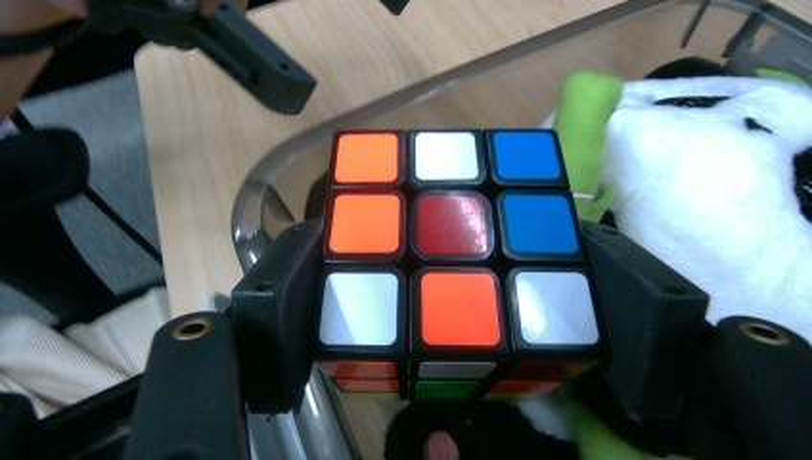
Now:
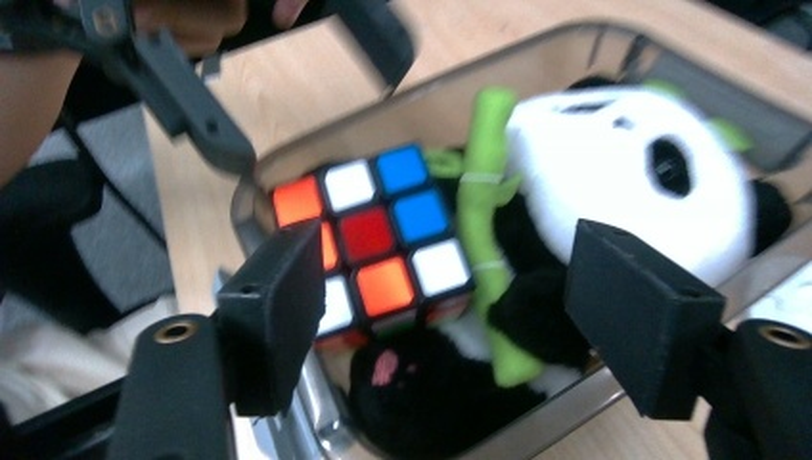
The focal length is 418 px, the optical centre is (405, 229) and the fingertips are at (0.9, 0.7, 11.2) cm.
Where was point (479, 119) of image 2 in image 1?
[571, 114]
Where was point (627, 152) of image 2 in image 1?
[763, 167]
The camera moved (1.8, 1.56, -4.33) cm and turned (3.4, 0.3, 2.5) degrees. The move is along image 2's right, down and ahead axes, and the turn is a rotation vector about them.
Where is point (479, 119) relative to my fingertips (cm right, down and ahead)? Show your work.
Match in image 1: (571, 114)
Lens distortion: small
Corrected for the turn = (571, 114) rotated by (-3.4, -0.3, -2.5) degrees = (561, 134)
Disparity in x = 561 − 479 = 82 px
Pixels from centre = 561 − 405 = 156 px
Depth = (focal length × move right − pixels from centre × move ahead) / disparity = (418 × 1.8 − 156 × (-4.33)) / 82 = (752.4 − (-675.48)) / 82 = 1427.88 / 82 = 17.4 cm
Right of the camera = (x − centre x) × depth / focal length = (479 − 405) × 17.4 / 418 = 3.1 cm
Down from the camera = (y − centre y) × depth / focal length = (119 − 229) × 17.4 / 418 = -4.6 cm
From the fingertips = (right, down, depth) − fingertips = (3.1, -4.6, 17.4) − (0.9, 0.7, 11.2) = (2.2, -5.3, 6.2) cm
Would closing now pinch that exact spot? no
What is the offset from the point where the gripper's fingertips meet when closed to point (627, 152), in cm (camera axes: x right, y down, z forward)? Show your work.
Match in image 1: (763, 167)
Lens distortion: small
Corrected for the turn = (763, 167) rotated by (-3.4, -0.3, -2.5) degrees = (754, 177)
Disparity in x = 754 − 627 = 127 px
Pixels from centre = 754 − 405 = 349 px
Depth = (focal length × move right − pixels from centre × move ahead) / disparity = (418 × 1.8 − 349 × (-4.33)) / 127 = (752.4 − (-1511.17)) / 127 = 2263.57 / 127 = 17.8 cm
Right of the camera = (x − centre x) × depth / focal length = (627 − 405) × 17.8 / 418 = 9.5 cm
Down from the camera = (y − centre y) × depth / focal length = (152 − 229) × 17.8 / 418 = -3.3 cm
From the fingertips = (right, down, depth) − fingertips = (9.5, -3.3, 17.8) − (0.9, 0.7, 11.2) = (8.6, -4.0, 6.6) cm
Would closing now pinch that exact spot? no
